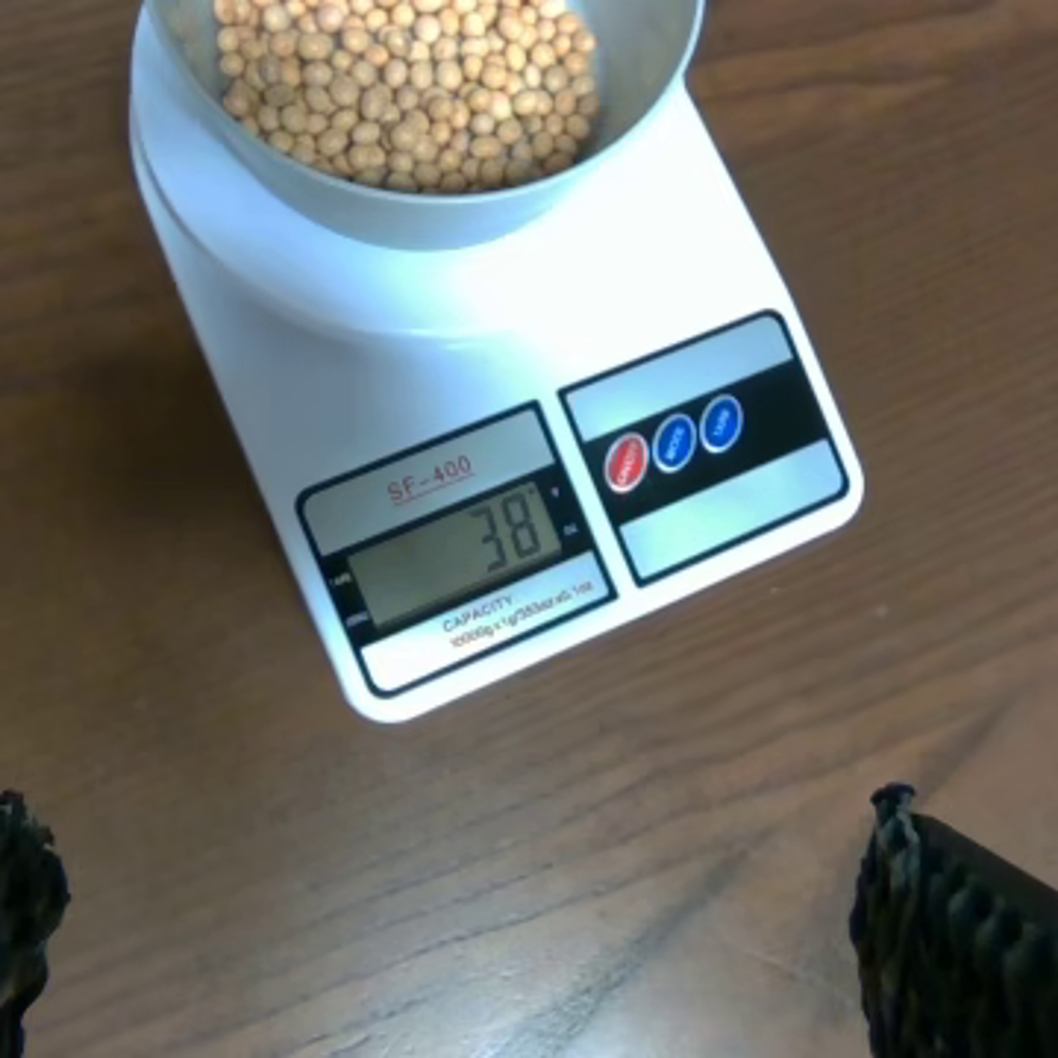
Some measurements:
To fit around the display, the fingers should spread 21 mm.
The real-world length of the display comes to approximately 51 mm.
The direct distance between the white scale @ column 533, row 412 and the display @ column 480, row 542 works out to 36 mm.
